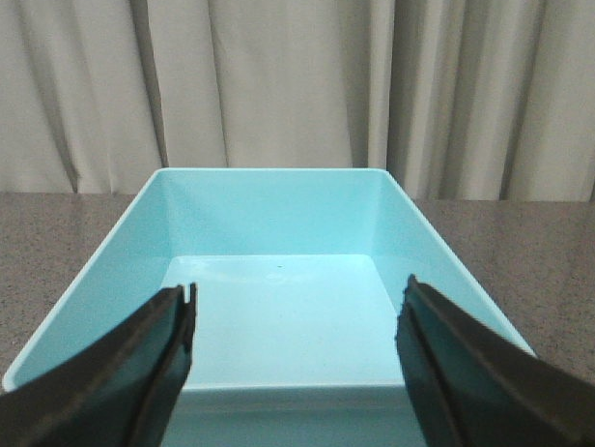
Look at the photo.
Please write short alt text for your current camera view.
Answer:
A robot gripper faces an empty pale turquoise bin in front of a grey curtain.
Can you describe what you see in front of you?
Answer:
An empty, light turquoise open container sits on a brown speckled surface. Behind it hangs a pale grey curtain with vertical folds. Two dark, blurry gripper fingers reach in from the bottom corners of the view.
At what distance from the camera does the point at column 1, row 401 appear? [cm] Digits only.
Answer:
6.7
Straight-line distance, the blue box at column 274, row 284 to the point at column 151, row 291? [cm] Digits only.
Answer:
11.7
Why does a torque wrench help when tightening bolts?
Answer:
It lets you tighten a bolt to a set torque, so it is neither too loose nor too tight.
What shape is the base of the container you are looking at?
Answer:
Rectangular
